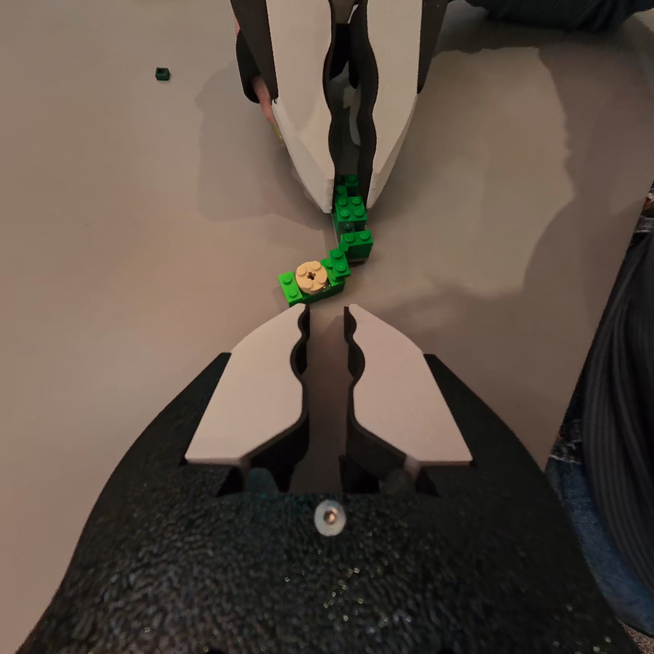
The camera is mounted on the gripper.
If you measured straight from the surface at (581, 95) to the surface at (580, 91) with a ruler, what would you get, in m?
Close to 0.005 meters.
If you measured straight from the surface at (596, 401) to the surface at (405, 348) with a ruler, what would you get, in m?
Close to 0.149 meters.
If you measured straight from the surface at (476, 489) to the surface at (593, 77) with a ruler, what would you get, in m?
Close to 0.331 meters.
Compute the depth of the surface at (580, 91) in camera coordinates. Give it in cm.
Close to 21.0 centimeters.
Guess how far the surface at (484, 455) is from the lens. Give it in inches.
2.5 inches from the camera.
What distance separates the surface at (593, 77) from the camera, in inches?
About 8.5 inches from the camera.
